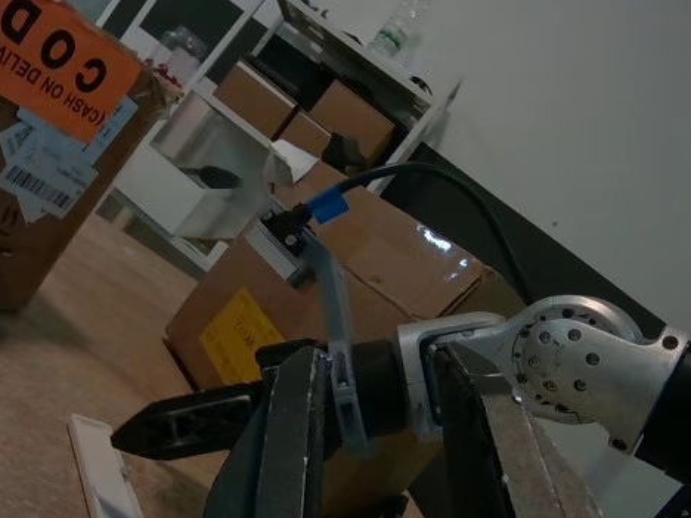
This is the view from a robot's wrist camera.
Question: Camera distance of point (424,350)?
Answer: 28.1 cm

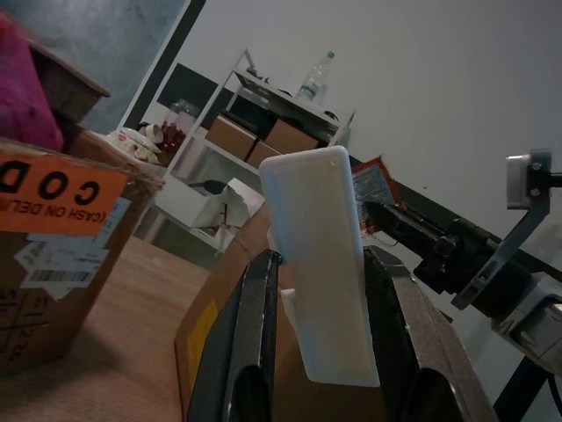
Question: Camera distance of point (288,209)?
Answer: 10.6 cm

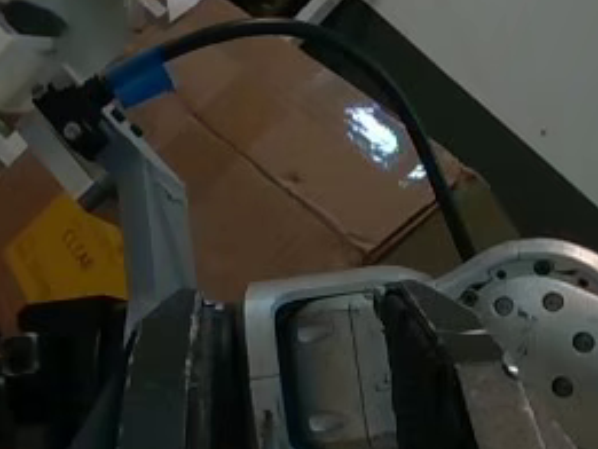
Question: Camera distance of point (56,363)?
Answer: 26.6 cm

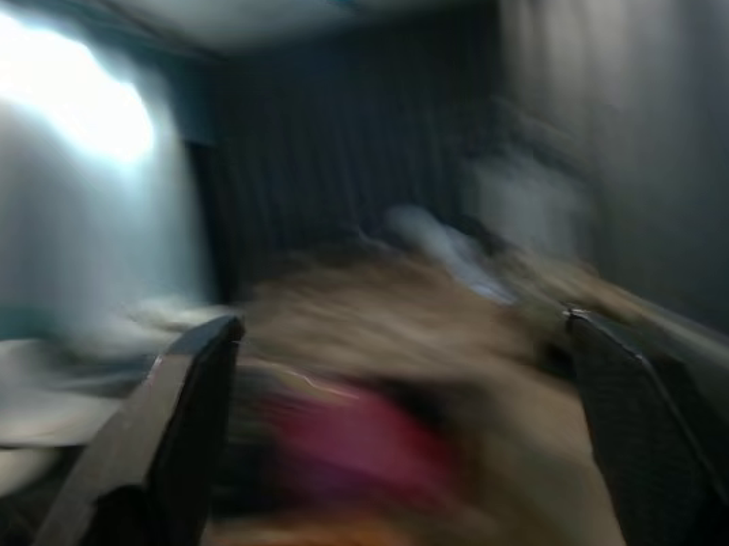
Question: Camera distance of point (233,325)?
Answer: 10.1 cm

